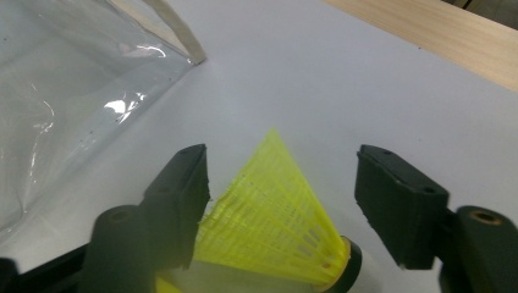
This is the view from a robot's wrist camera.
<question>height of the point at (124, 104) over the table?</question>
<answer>Roughly 0.000 m</answer>
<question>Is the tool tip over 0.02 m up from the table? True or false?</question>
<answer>True</answer>
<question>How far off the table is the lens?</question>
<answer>Roughly 0.142 m</answer>
